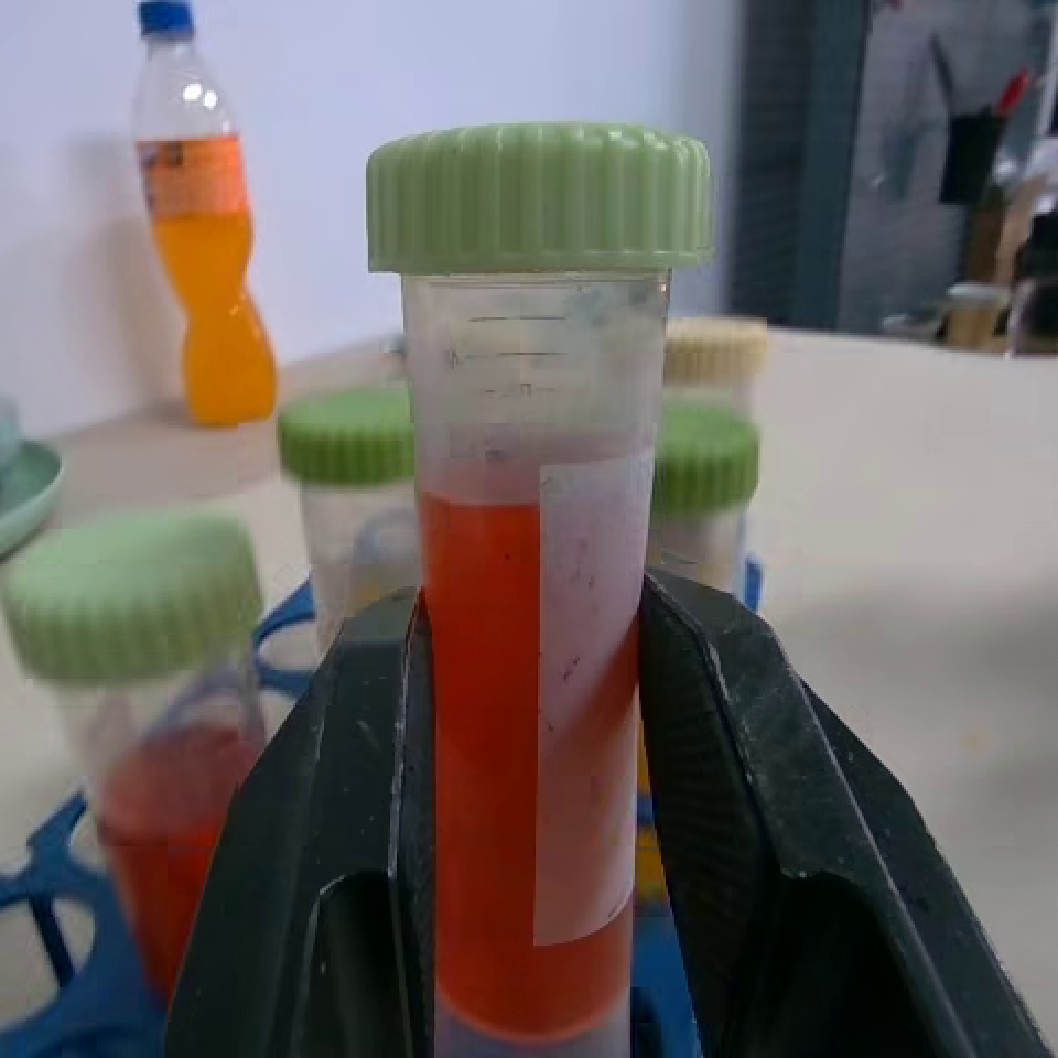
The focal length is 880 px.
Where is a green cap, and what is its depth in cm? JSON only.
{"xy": [569, 197], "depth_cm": 7.4}
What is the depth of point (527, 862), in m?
0.095
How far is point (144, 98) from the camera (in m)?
0.490
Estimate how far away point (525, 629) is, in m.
0.087
